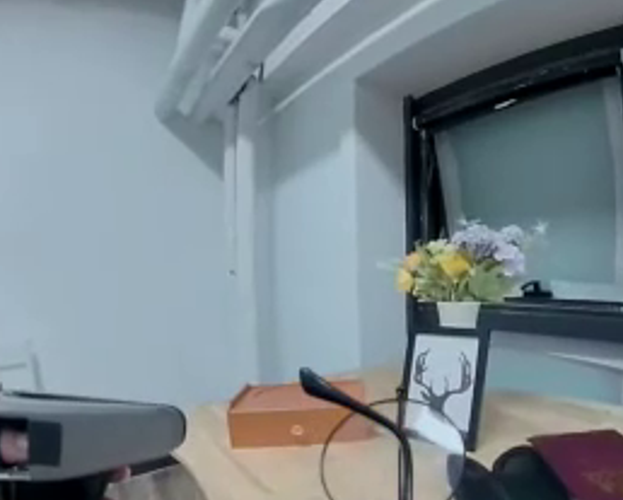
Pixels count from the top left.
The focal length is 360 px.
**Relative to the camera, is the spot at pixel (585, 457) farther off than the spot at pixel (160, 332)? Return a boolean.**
false

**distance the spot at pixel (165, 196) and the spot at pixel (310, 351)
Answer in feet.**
~3.9 ft

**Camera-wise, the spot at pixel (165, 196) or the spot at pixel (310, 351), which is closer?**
the spot at pixel (310, 351)

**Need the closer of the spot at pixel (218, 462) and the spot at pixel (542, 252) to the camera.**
the spot at pixel (218, 462)

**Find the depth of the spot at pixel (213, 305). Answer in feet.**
~7.1 ft

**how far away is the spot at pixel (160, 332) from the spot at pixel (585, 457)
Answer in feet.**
~6.8 ft

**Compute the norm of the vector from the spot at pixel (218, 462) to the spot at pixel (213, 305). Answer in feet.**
~5.5 ft

